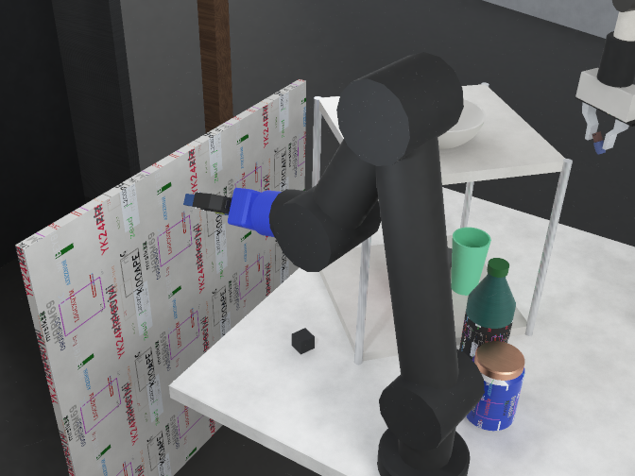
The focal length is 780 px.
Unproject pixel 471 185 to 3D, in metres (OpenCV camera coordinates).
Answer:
(0.289, -0.099, 1.469)

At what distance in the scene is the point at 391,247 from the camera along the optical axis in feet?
2.914

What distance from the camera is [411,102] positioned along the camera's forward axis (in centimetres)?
78.1

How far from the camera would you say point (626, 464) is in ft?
3.580

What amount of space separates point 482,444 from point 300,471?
840 mm

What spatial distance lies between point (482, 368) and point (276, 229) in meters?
0.354

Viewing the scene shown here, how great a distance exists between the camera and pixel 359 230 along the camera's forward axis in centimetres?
97.4

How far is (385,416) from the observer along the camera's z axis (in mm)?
1001

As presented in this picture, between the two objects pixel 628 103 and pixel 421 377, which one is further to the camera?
pixel 628 103

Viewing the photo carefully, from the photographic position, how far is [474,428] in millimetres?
1141

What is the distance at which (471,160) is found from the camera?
3.702 ft

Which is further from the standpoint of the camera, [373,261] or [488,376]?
[373,261]

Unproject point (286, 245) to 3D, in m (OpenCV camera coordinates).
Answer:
(-0.039, 0.009, 0.989)

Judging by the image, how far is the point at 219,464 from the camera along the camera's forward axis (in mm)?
1879

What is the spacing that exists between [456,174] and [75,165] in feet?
6.094

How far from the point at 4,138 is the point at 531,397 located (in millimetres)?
1806

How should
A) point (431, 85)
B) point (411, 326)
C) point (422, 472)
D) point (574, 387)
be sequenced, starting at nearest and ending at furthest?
point (431, 85)
point (411, 326)
point (422, 472)
point (574, 387)
